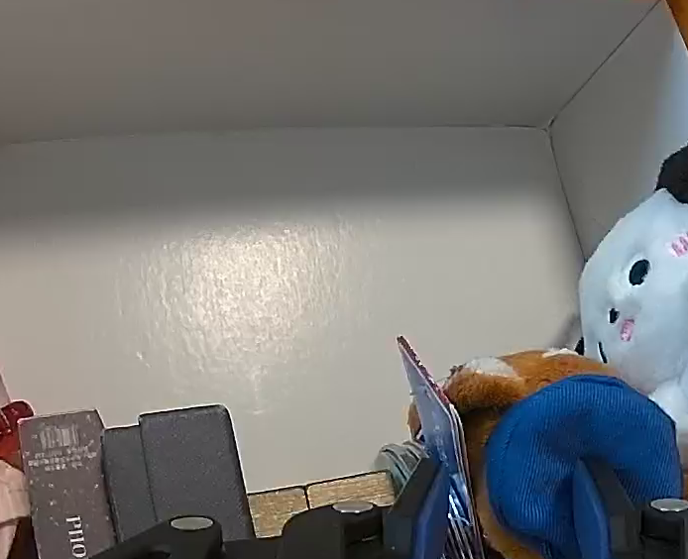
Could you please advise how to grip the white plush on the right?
Gently, around its soft body.
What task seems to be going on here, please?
The gripper seems to be reaching in to pick up an item from among those in a light-coloured compartment.
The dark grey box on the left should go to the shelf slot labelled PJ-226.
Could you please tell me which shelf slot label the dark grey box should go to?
Shelf slot PJ-226.
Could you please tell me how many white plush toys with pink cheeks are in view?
There is one white plush toy with pink cheeks.
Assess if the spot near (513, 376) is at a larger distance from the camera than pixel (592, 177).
nope
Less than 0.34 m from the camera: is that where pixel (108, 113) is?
yep
